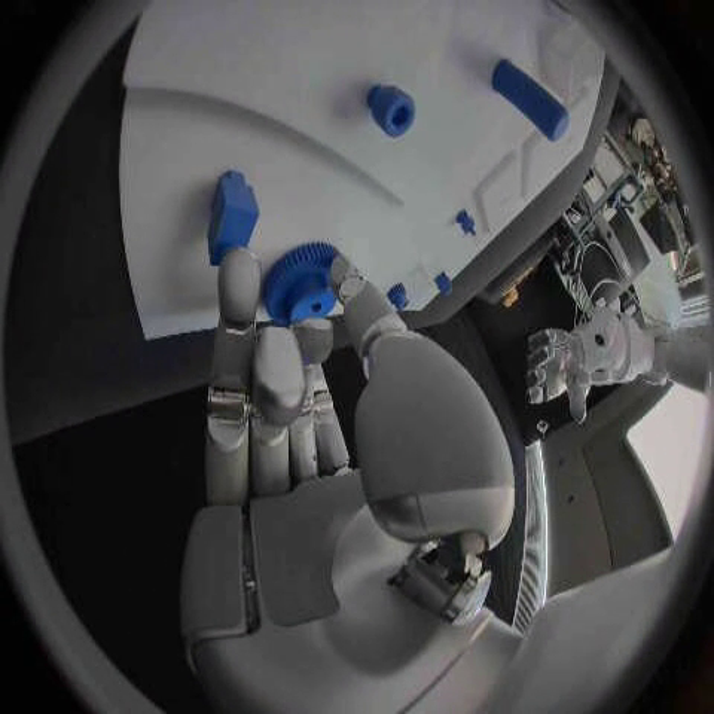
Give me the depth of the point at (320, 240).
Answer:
roughly 11.6 cm
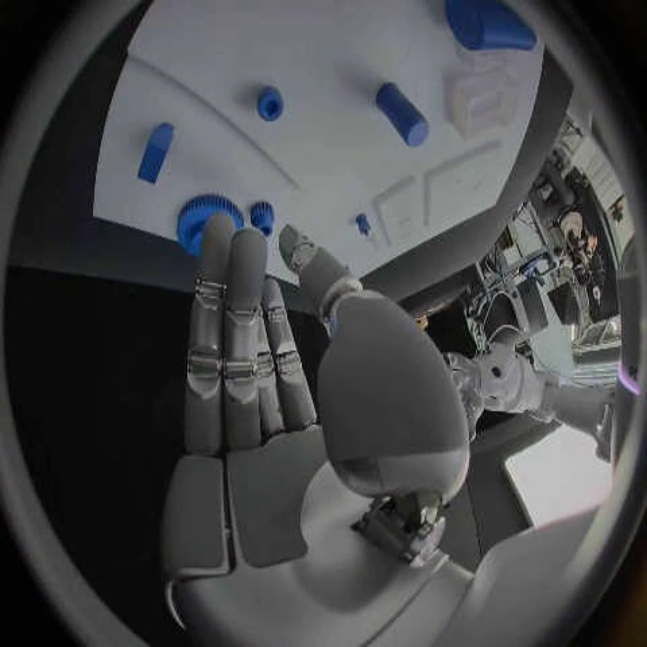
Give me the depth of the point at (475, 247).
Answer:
roughly 38.0 cm
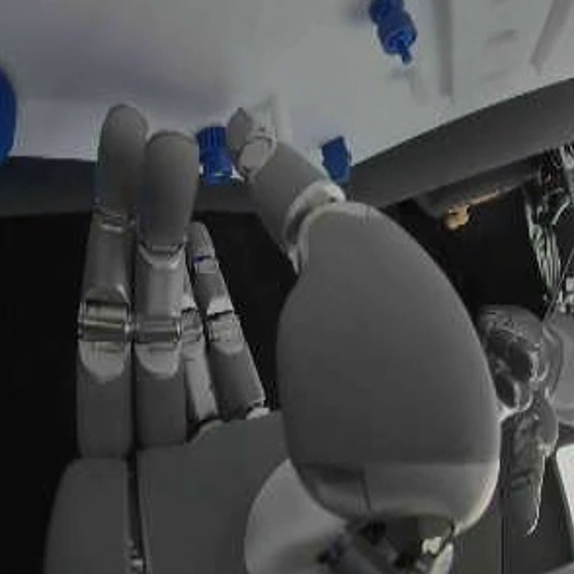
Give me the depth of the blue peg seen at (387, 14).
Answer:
roughly 6.7 cm
